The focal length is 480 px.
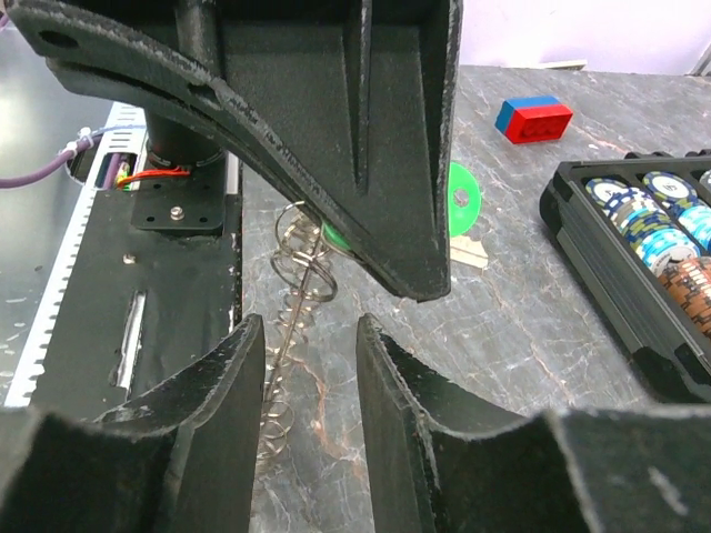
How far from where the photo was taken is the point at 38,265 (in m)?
0.319

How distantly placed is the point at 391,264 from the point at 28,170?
393mm

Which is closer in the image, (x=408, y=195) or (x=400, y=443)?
(x=400, y=443)

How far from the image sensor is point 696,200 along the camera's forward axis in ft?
1.294

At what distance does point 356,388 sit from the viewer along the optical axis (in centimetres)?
30.1

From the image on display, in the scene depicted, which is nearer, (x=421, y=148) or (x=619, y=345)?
(x=421, y=148)

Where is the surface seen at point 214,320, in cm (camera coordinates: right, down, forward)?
(-9.5, 3.6, 31.6)

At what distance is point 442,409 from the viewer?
7.7 centimetres

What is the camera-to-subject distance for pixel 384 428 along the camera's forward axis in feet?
0.292

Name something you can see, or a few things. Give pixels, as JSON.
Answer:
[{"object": "green tag", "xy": [464, 199]}]

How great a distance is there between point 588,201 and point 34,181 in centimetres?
42.3

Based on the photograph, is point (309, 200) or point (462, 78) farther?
point (462, 78)

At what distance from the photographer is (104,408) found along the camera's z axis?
26.2 cm

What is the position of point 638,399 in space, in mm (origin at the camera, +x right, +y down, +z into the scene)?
(185, 88, 331)

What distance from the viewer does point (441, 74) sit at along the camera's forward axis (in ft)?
0.410

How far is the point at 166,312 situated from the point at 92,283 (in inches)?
2.27

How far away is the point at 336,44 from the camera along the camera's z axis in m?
0.122

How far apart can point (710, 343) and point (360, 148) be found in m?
0.287
